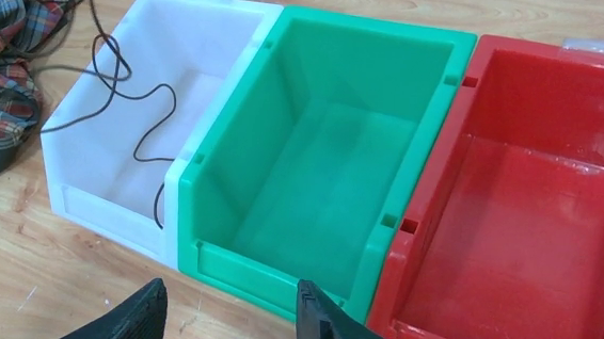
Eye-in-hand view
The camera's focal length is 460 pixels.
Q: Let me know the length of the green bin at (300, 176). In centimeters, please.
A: Approx. 18.3 cm.
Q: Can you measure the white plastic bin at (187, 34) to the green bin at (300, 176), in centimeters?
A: Approx. 14.6 cm.
